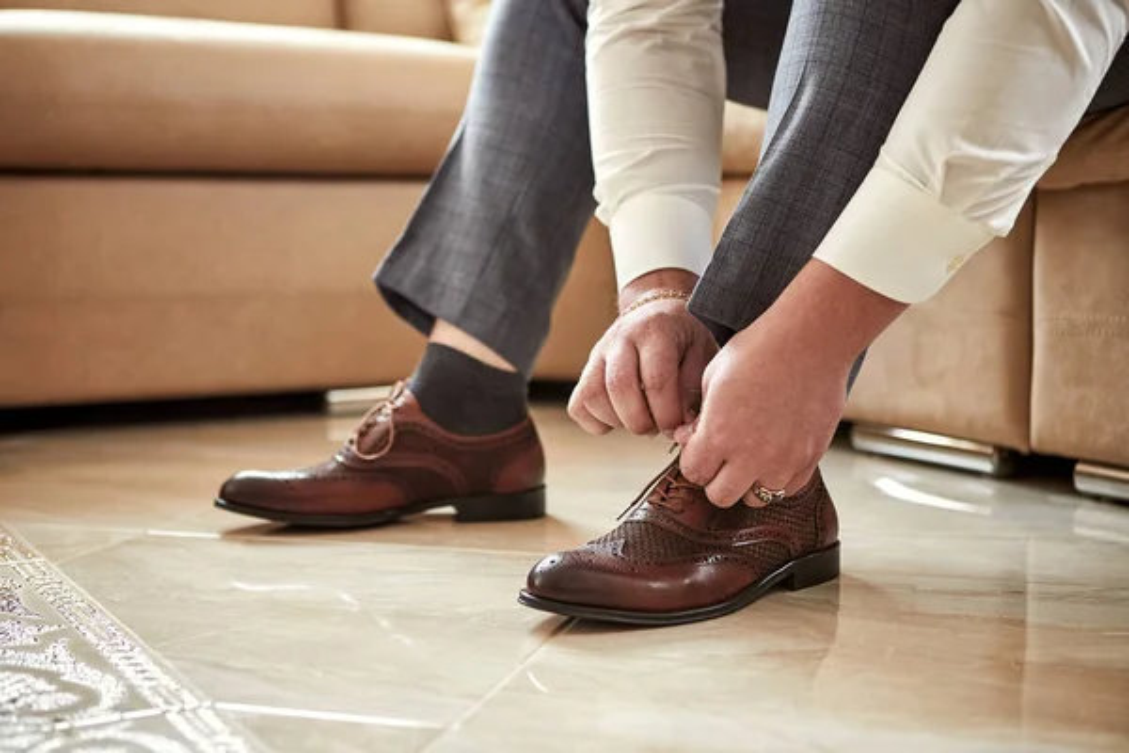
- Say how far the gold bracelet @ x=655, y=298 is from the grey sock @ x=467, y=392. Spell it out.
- Thirty-four centimetres
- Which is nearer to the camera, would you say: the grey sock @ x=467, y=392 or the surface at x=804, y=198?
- The surface at x=804, y=198
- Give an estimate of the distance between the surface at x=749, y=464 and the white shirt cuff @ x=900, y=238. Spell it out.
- Twenty centimetres
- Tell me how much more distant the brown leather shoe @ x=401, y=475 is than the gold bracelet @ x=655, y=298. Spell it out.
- Twenty-nine centimetres
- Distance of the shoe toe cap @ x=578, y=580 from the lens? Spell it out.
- One hundred fifty-nine centimetres
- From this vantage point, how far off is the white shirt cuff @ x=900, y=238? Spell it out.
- One hundred forty-eight centimetres
